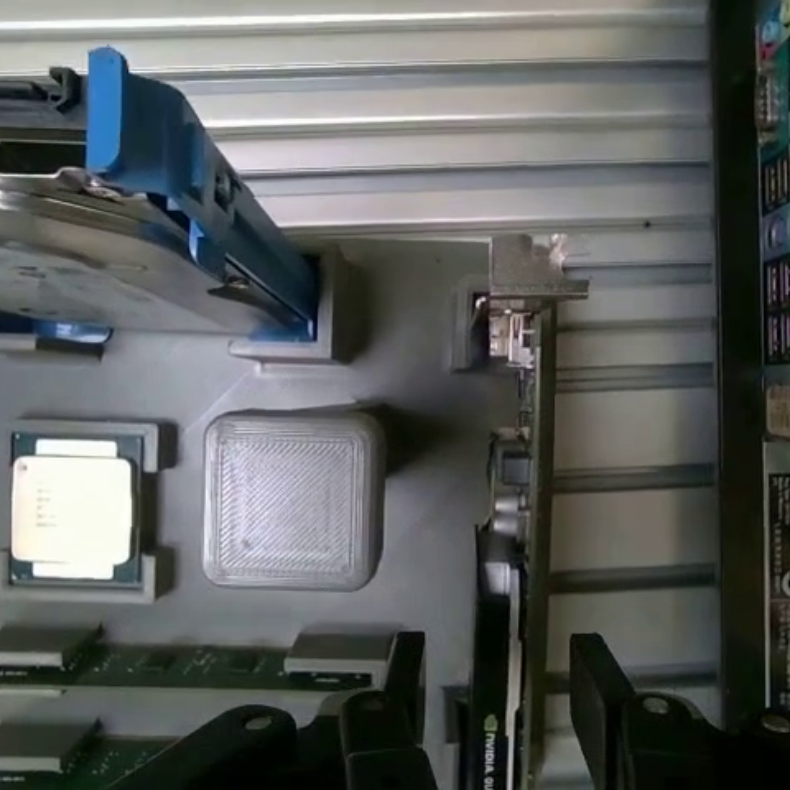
**Question:** Which way do you tap the gpu, left or right in this view, to close the gap between it and the grey ribbed block seen at (x=290, y=501)? Format: JSON
**Answer:** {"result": "left"}

**Question:** In a re-render with exponential distance fog, which would show stronger contrast, the gpu or the grey ribbed block seen at (x=290, y=501)? Format: JSON
**Answer:** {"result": "the grey ribbed block"}

**Question:** To decrease the gap between the square processor chip seen at (x=76, y=507) and the gpu by moving only the square processor chip seen at (x=76, y=507), do I sweep it right or left in the image? Format: JSON
**Answer:** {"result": "right"}

**Question:** If someone looked at this image through the back of the sheet, on which side of the square processor chip seen at (x=76, y=507) would they see the grey ribbed block seen at (x=290, y=501), left or right? Format: JSON
**Answer:** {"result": "left"}

**Question:** In 'the grey ribbed block seen at (x=290, y=501) is ___ the camera than the gpu', which phrase, closer to or farther from, would make the sentence right? Format: JSON
**Answer:** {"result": "closer to"}

